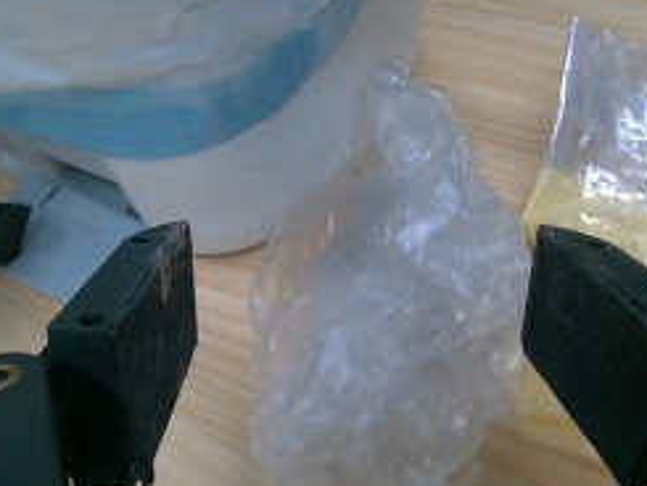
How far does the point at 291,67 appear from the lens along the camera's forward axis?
0.484 feet

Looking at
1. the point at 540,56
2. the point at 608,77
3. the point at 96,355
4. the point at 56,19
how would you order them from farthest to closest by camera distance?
the point at 540,56 > the point at 608,77 > the point at 56,19 > the point at 96,355

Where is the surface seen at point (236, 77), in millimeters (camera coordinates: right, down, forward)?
(-21, -39, 137)

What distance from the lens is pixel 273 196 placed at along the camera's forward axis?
0.19 meters

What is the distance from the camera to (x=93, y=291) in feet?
0.26

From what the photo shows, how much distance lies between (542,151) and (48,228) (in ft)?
0.63

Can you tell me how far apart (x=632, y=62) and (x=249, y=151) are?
154mm

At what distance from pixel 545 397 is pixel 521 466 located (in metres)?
0.02

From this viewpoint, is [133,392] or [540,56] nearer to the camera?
[133,392]

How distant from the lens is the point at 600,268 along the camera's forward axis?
0.283 feet

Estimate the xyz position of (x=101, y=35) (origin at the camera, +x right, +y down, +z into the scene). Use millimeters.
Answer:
(-46, -43, 117)

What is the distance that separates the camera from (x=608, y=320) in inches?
3.21

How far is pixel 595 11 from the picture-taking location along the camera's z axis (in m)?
0.27

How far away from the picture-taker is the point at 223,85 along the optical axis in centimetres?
13.7

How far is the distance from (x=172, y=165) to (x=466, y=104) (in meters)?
0.14

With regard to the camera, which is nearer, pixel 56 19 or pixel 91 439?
pixel 91 439

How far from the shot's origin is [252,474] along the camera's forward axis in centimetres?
16.5

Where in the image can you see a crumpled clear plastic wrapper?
(389, 326)
